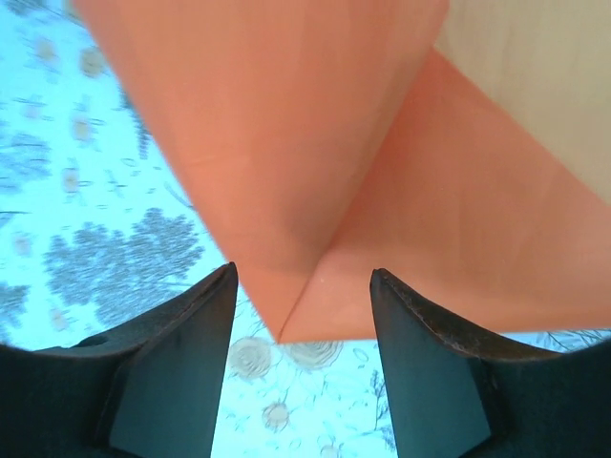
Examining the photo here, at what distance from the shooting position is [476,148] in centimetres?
19.3

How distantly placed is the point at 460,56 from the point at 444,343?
0.169 metres

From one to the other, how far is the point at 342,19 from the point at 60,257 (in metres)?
0.236

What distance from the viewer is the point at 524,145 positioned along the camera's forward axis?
18.8cm

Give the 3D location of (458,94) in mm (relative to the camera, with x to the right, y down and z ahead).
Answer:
(78, -69, 193)

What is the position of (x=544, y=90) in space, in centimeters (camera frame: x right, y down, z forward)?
(11.7, -6.8, 18.4)

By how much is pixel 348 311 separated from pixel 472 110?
4.97 inches

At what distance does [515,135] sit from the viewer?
0.619 ft

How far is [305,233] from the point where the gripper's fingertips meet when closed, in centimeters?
6.8

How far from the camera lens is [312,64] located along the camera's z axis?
0.207 meters

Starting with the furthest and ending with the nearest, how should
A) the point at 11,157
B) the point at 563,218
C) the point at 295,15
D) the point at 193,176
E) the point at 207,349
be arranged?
the point at 11,157
the point at 193,176
the point at 295,15
the point at 563,218
the point at 207,349

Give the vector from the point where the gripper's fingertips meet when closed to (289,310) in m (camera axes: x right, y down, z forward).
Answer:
(-0.009, 0.030, 0.072)

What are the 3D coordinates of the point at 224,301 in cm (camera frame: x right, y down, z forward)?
(-2.8, 2.5, 12.7)

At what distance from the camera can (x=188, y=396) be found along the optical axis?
3.54 inches

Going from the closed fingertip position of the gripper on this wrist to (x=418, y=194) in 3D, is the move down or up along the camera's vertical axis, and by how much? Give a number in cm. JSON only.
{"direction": "up", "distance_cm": 3.7}

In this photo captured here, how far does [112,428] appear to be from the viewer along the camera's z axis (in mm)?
60

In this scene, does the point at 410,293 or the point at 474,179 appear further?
the point at 474,179

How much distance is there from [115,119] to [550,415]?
261mm

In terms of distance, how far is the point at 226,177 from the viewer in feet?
0.733

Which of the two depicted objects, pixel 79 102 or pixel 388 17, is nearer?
pixel 388 17

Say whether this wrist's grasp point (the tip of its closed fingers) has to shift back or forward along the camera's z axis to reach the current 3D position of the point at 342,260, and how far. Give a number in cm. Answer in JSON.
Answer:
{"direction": "forward", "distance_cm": 6.3}

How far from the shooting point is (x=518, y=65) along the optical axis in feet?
0.610

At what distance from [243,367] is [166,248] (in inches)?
3.49

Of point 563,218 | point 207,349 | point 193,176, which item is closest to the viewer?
point 207,349

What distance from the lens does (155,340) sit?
0.076 meters

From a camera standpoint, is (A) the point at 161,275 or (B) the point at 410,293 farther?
(A) the point at 161,275

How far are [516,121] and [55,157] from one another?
28.1 cm
